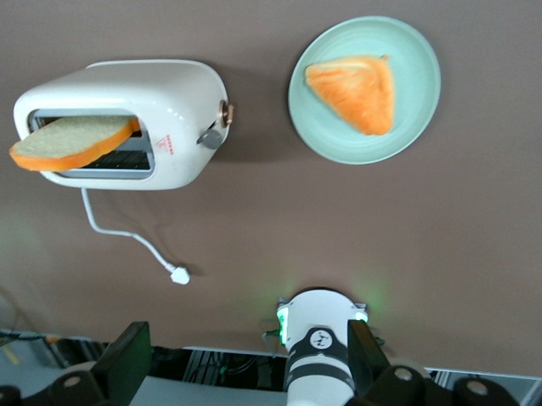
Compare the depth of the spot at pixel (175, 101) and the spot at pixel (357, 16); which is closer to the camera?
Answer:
spot at pixel (175, 101)
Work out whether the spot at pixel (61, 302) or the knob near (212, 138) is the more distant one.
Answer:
spot at pixel (61, 302)
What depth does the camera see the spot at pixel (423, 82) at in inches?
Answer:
17.5
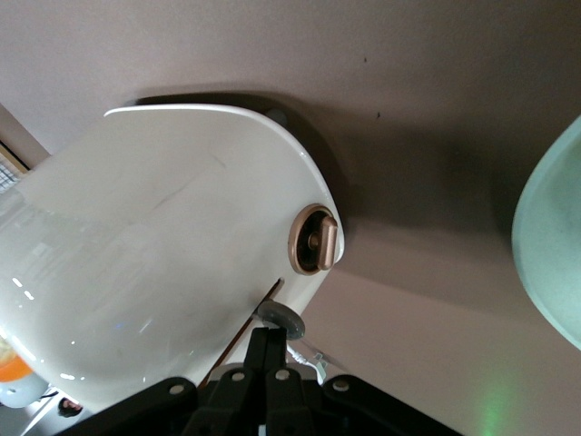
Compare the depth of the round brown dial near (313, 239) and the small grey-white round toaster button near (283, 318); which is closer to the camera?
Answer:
small grey-white round toaster button
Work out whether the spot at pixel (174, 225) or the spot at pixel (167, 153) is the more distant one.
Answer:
spot at pixel (167, 153)
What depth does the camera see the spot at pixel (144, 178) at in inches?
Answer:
6.6
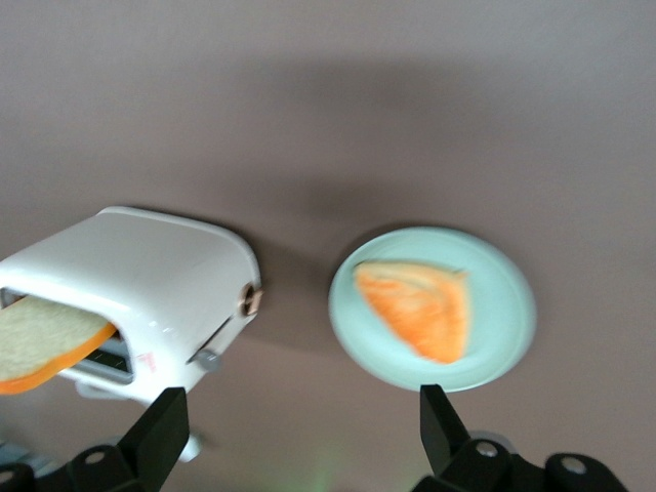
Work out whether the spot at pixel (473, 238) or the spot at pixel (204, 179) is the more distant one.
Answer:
spot at pixel (204, 179)
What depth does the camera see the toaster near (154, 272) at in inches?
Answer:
14.4
